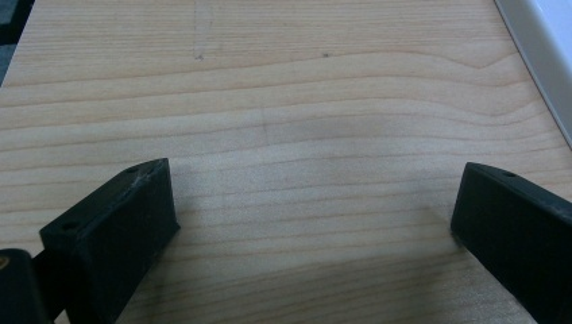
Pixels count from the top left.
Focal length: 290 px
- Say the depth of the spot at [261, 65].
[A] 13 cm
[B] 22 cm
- [A] 13 cm
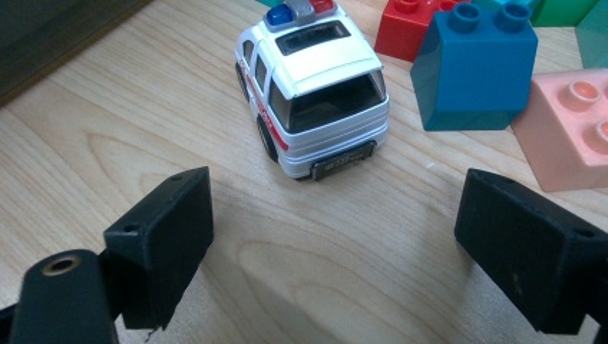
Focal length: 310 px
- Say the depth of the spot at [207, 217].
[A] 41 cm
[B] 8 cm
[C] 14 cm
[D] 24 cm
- [B] 8 cm
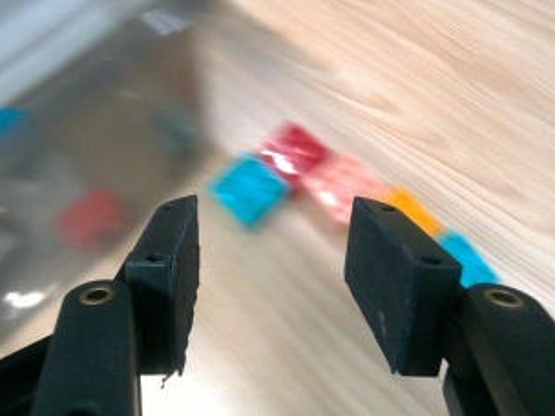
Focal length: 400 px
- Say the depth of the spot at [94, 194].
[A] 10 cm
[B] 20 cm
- [B] 20 cm
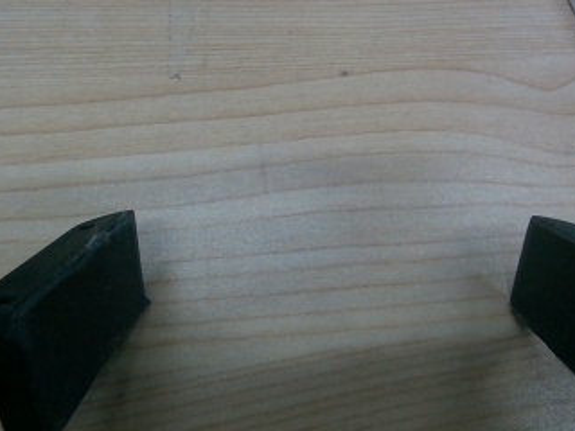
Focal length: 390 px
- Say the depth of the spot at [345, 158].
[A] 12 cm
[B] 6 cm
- [A] 12 cm
